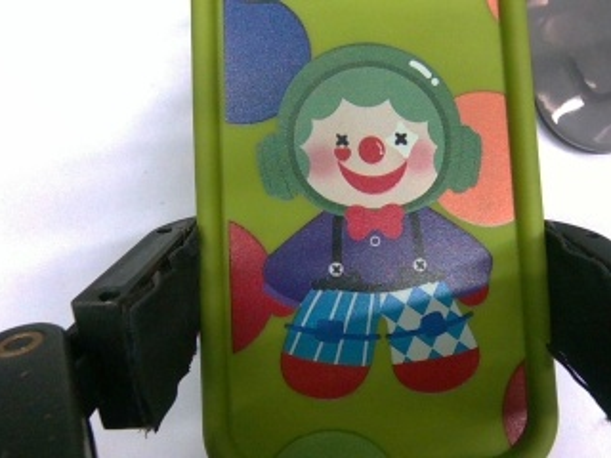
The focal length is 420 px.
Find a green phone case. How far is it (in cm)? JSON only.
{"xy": [371, 229], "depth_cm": 8.3}
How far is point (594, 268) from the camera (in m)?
0.072
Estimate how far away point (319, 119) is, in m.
0.084
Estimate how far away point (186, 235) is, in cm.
8.2
